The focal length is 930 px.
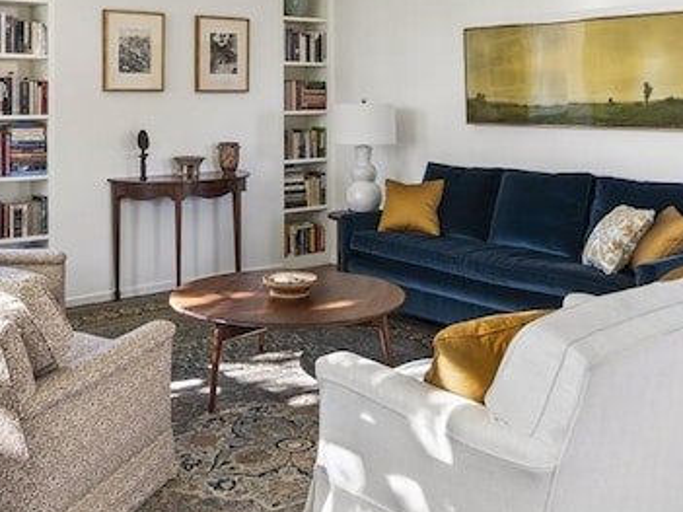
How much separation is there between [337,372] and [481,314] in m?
2.33

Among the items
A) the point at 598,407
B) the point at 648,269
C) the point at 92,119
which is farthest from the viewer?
the point at 92,119

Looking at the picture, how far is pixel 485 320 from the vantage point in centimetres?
239

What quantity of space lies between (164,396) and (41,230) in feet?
9.50

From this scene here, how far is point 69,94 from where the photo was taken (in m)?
5.54

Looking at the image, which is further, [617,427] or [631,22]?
[631,22]

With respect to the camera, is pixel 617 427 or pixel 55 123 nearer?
pixel 617 427

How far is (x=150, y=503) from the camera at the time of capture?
2.97 meters

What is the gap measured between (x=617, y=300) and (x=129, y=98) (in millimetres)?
4218

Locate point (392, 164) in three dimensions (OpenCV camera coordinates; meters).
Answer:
(0.35, -0.64, 6.47)

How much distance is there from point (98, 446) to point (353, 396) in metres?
0.75

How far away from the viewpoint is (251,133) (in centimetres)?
649

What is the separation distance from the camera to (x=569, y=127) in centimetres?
529

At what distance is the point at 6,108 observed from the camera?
17.5 ft

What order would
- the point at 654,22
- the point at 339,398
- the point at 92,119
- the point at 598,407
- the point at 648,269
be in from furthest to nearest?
the point at 92,119 → the point at 654,22 → the point at 648,269 → the point at 339,398 → the point at 598,407

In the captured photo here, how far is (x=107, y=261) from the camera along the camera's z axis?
19.2 feet

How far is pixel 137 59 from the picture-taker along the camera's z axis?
5.81 metres

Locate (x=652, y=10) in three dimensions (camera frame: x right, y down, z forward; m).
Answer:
(1.60, -1.26, 4.80)

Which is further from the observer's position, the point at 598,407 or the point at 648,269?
the point at 648,269

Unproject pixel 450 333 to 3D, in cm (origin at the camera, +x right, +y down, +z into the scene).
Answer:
(27, 19, 237)

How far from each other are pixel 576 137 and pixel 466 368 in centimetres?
323

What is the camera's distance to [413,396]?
7.83 feet

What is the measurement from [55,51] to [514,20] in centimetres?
275
